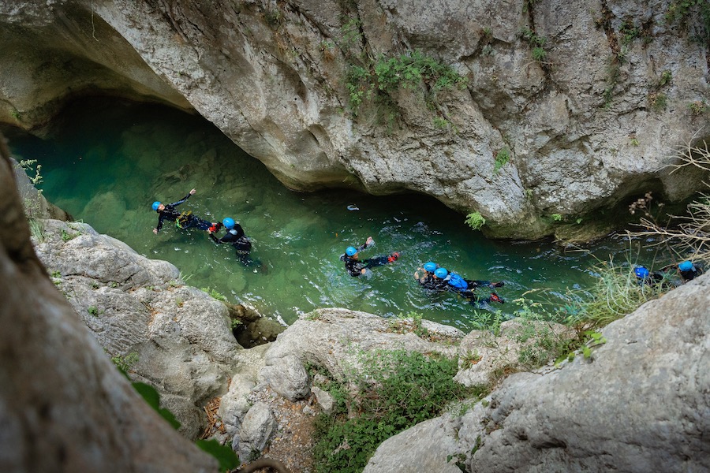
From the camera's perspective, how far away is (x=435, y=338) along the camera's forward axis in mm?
7570

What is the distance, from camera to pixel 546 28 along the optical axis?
307 inches

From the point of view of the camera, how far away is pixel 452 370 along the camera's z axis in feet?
20.7

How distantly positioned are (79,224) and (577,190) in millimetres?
9414

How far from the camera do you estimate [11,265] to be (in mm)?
1274

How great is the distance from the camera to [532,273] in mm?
9547

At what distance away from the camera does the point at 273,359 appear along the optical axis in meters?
7.15

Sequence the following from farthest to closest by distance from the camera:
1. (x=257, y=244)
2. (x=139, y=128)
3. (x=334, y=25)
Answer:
(x=139, y=128)
(x=257, y=244)
(x=334, y=25)

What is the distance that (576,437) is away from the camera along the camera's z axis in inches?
131

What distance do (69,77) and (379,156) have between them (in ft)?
32.5

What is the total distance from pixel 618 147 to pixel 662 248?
2284 mm

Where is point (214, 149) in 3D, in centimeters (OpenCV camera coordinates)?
(-403, -250, 1276)

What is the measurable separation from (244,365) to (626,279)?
579 centimetres

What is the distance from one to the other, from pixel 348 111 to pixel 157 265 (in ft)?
15.2

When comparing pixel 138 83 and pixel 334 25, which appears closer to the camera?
pixel 334 25

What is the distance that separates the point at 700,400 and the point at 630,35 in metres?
7.13

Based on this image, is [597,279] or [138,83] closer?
[597,279]

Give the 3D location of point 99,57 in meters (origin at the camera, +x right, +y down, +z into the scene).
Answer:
(-6.39, -4.49, 11.15)

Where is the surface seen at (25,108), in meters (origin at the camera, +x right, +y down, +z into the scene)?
(-9.34, -3.64, 12.64)

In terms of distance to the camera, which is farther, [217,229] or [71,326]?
[217,229]

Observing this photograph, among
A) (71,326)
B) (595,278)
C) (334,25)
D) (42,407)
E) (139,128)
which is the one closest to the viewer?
(42,407)

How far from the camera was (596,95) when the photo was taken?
26.8 ft

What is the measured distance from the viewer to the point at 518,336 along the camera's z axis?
5582 mm
